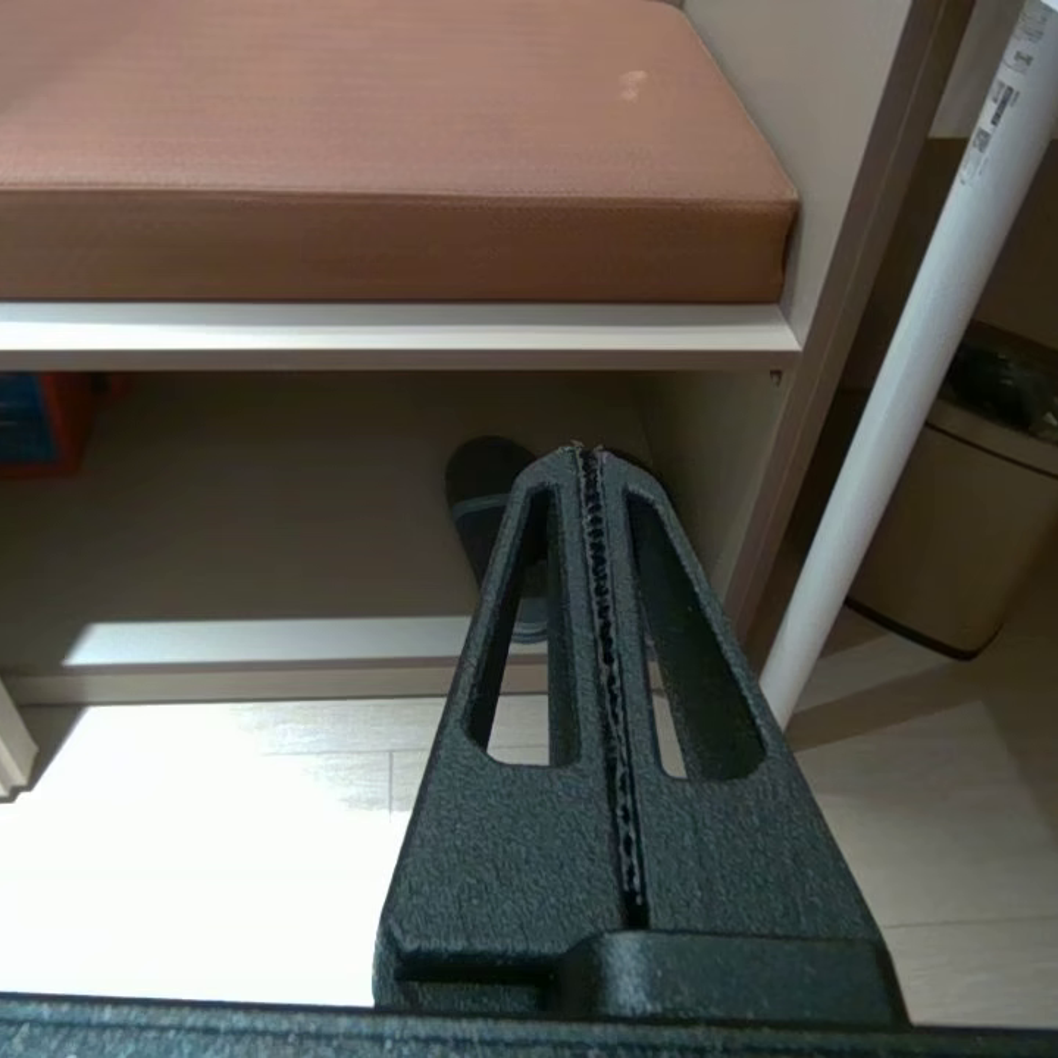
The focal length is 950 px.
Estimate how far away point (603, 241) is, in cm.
67.0
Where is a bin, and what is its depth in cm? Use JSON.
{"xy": [1026, 416], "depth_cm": 83.5}
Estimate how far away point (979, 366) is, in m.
0.875
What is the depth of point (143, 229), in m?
0.643
